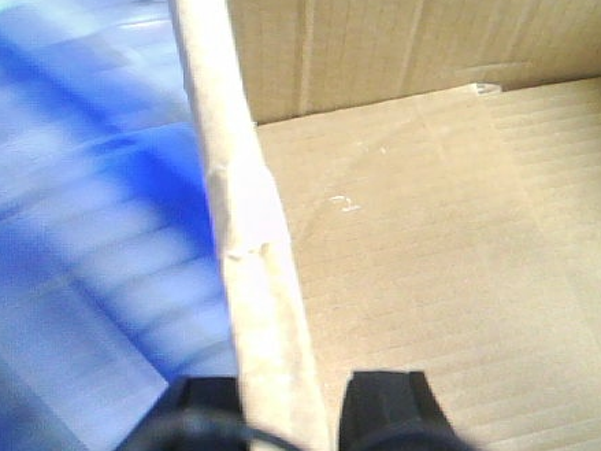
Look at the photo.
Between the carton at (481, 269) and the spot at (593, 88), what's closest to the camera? the carton at (481, 269)
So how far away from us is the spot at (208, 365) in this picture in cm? 34.7 centimeters
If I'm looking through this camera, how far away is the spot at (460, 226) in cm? 33.9 centimeters
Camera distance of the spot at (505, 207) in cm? 34.7 centimeters
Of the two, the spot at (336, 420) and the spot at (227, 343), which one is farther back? the spot at (227, 343)
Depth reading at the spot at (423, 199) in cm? 34.6 centimeters
